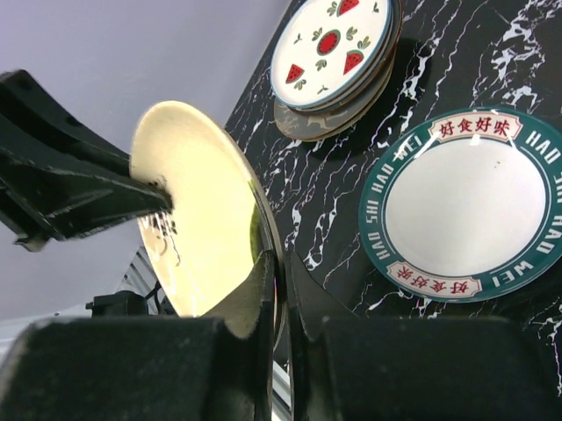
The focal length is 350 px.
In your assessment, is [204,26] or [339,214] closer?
[339,214]

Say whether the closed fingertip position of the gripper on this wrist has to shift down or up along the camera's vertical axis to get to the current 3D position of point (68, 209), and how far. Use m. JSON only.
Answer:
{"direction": "up", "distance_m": 0.023}

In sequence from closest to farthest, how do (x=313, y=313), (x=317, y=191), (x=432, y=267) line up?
(x=313, y=313), (x=432, y=267), (x=317, y=191)

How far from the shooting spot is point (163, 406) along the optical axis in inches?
1.14

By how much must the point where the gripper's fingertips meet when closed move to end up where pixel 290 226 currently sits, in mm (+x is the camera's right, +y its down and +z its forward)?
(10, -2, 344)

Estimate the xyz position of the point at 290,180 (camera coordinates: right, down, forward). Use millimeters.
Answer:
(9, -52, 530)

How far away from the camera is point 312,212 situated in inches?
18.72

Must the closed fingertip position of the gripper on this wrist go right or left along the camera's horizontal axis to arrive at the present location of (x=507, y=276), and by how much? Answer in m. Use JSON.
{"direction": "right", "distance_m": 0.185}

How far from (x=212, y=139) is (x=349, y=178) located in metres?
0.319

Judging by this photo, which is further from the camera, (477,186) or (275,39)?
(275,39)

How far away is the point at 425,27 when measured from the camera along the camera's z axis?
0.461m

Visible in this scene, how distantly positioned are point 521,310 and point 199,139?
0.286 m

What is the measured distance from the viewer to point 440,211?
34.8cm

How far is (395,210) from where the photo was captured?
381 mm

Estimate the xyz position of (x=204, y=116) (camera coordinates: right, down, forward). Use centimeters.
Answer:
(-3.5, -4.2, 14.8)

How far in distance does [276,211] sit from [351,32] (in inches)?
10.86

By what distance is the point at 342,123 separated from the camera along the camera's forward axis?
1.492ft

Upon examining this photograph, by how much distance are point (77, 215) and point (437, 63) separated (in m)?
0.429

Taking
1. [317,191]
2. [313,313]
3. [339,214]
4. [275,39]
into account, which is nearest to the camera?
[313,313]

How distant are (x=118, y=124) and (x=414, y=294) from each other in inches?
25.08

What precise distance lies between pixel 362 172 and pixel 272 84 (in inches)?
8.59

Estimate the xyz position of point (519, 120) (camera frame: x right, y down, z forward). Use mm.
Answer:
(217, -87, 315)

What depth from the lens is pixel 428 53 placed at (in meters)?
0.441

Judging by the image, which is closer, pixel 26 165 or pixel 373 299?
pixel 26 165

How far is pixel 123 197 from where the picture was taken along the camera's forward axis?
221 millimetres

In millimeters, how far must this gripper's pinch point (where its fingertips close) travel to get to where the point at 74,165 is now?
148

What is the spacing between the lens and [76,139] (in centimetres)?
21.9
